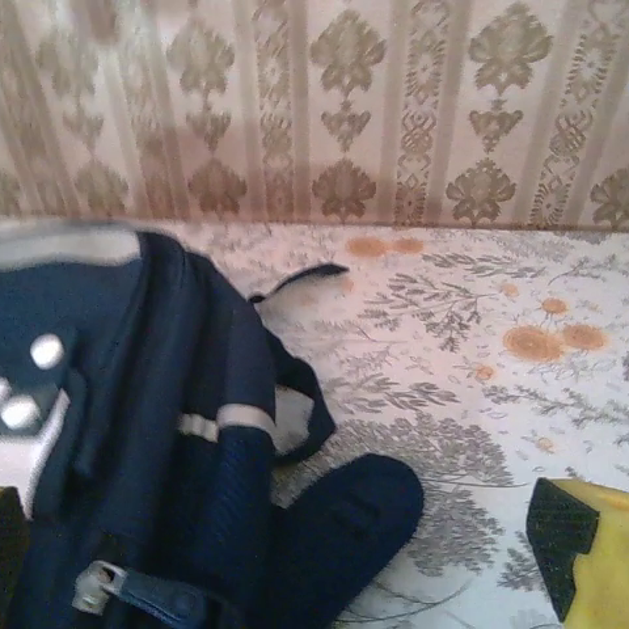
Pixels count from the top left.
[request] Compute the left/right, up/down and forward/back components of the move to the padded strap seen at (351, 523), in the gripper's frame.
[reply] right 4.1 centimetres, down 13.4 centimetres, forward 12.0 centimetres
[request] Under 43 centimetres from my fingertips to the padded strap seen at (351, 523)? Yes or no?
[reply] yes
